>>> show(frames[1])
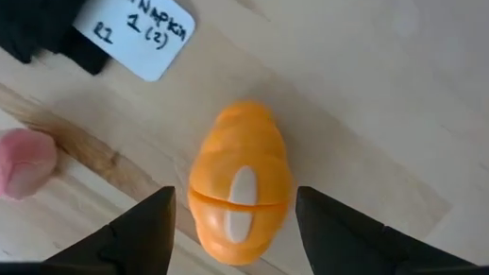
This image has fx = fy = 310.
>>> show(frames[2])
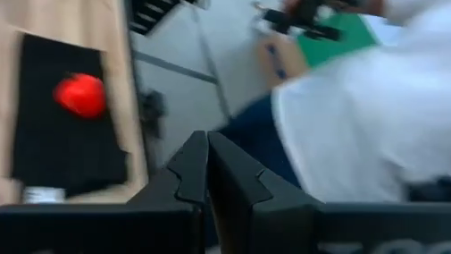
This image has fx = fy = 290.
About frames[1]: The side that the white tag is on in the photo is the left.
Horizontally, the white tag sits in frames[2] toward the left.
